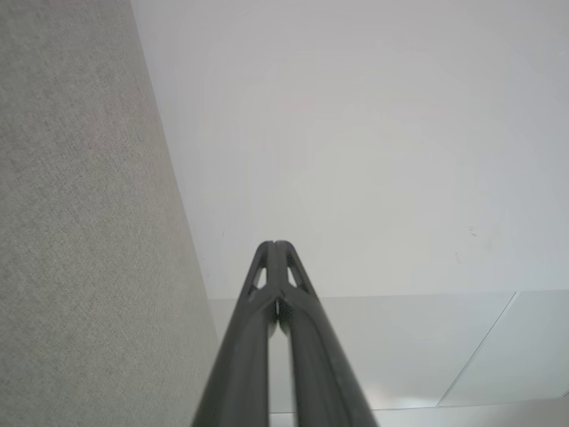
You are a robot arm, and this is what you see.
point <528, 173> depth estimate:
54.0 centimetres
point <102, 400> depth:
21.4 centimetres
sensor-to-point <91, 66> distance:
21.5 centimetres
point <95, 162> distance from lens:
21.5 centimetres
